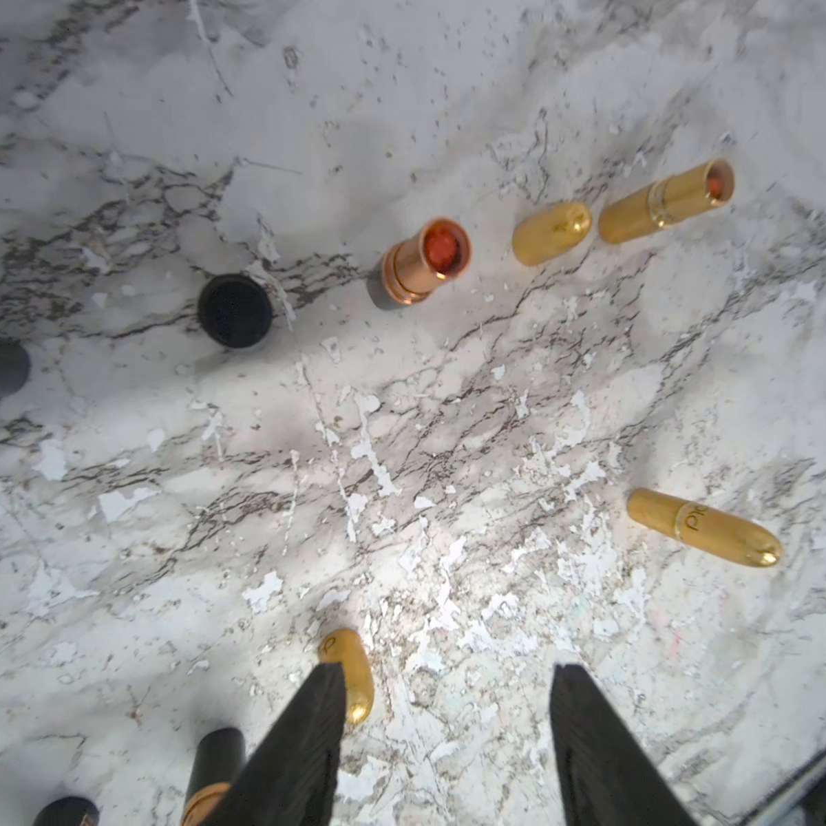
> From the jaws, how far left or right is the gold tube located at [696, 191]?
right 9.5cm
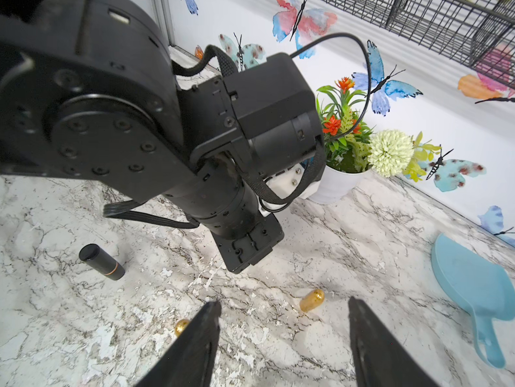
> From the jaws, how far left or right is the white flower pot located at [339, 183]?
right 9.6cm
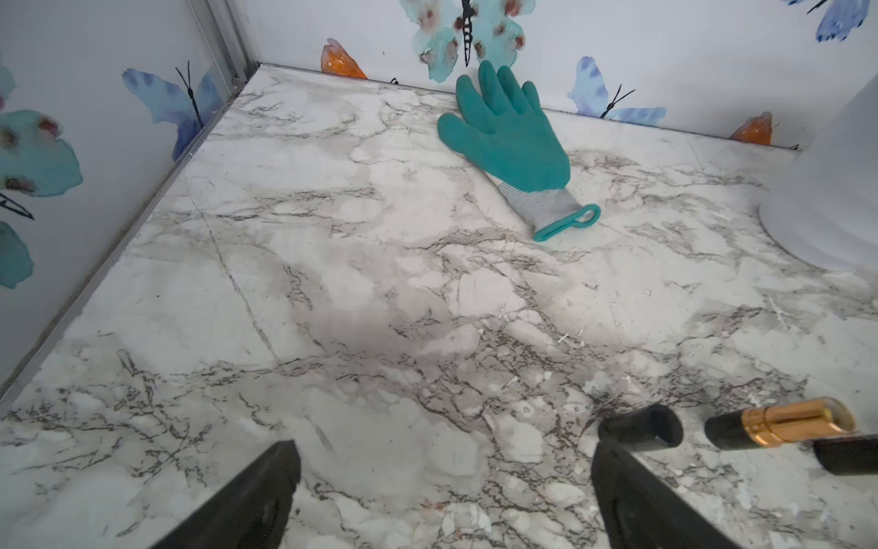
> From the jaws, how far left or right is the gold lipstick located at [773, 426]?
right 18.0cm
